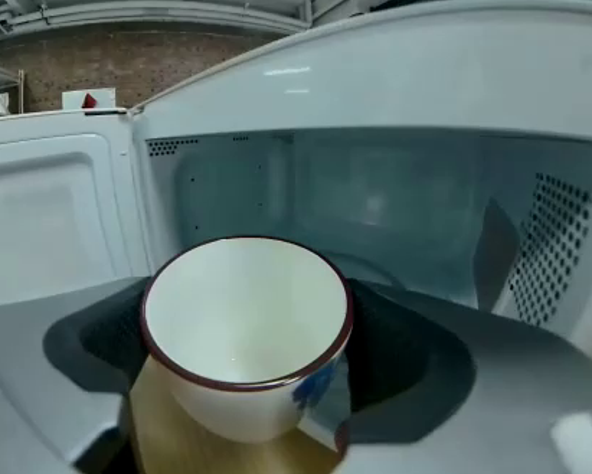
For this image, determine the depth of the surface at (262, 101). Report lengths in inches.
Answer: Depth: 3.0 in.
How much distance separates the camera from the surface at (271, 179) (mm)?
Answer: I'd say 363 mm.
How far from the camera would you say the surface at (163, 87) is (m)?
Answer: It's roughly 1.866 m from the lens.
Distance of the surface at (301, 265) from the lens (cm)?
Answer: 9.7 cm or so.
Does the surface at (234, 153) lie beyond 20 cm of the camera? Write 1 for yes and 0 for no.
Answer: 1
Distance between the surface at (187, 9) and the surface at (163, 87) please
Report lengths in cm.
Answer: Around 101.2 cm, point to point.
